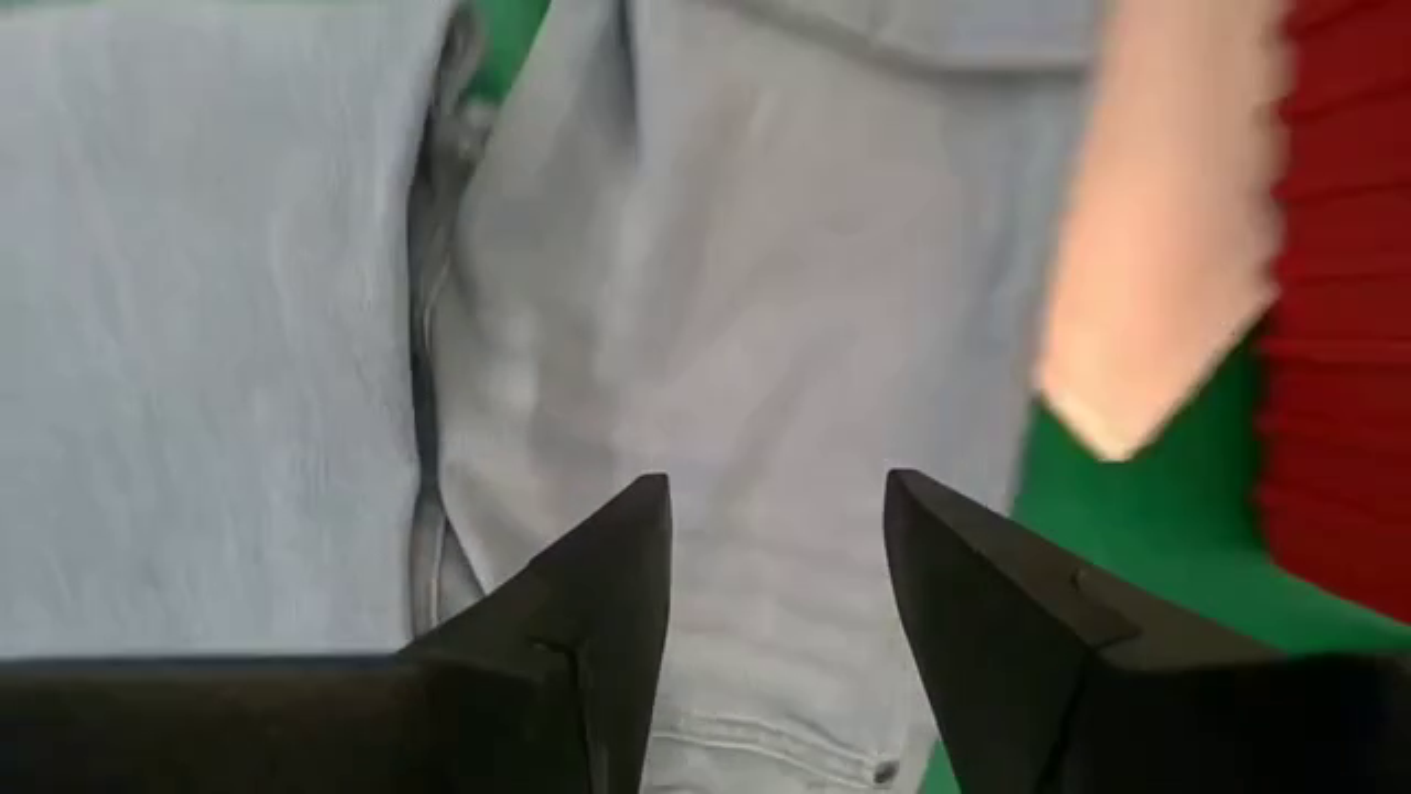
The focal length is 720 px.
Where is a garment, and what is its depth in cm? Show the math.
Pixel: (737, 307)
Edge pixels: (433, 314), (1020, 425)
Span in the image = √((1020 − 433)² + (425 − 314)²) = 597 px
Real span ≈ 23.4 cm
Depth = focal length × real span ÷ span in the image = 720 × 23.4 ÷ 597 = 28.2 cm
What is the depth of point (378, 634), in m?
0.263
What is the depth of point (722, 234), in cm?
26.0
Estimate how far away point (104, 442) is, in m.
0.241
